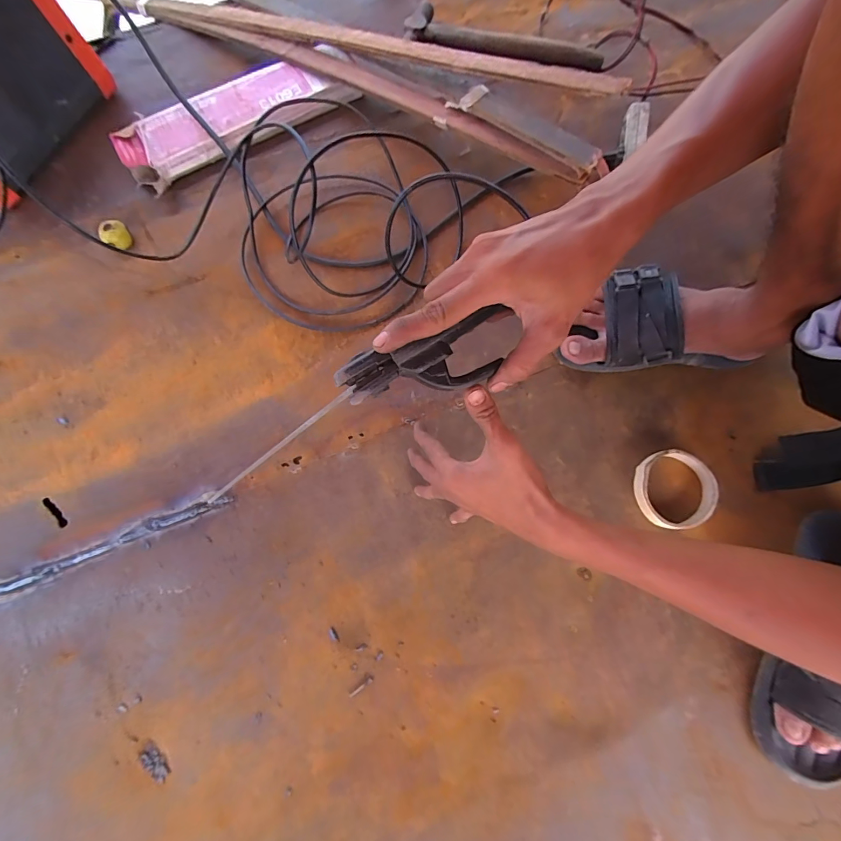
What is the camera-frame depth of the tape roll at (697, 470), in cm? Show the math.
Opposite edges: (632, 489), (719, 489)
Actual size across the line of sight ≈ 9.9 cm
Size in pixels = 719 - 632 = 87 px
Focal length ≈ 400 px
Distance = focal length · actual size / size in pixels = 400 · 9.9 / 87 = 45.5 cm
